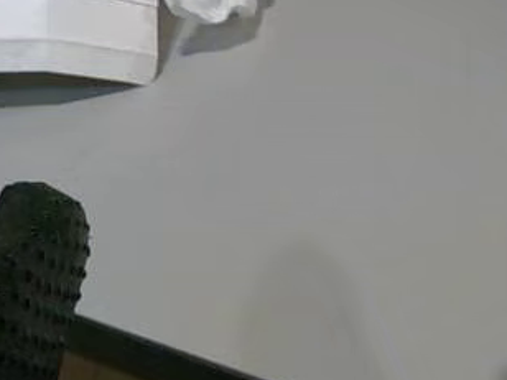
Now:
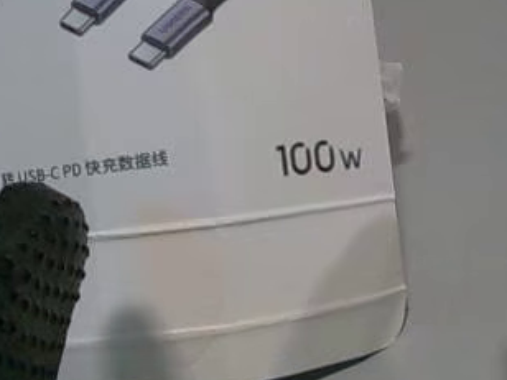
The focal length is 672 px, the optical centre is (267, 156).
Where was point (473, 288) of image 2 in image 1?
[433, 55]
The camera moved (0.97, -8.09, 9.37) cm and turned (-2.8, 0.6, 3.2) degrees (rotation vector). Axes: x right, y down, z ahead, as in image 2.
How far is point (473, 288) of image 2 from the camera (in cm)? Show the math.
In image 1: (433, 55)
Lens distortion: small
Corrected for the turn = (433, 55) rotated by (2.8, -0.6, -3.2) degrees = (420, 12)
Parallax in y = 12 - 288 = -276 px
Pixels from centre = 12 - 156 = -144 px
Depth = (focal length × move down - pixels from centre × move ahead) / parallax = (672 × (-8.09) - (-144) × 9.37) / (-276) = (-5436.48 - (-1349.28)) / (-276) = -4087.2 / (-276) = 14.8 cm
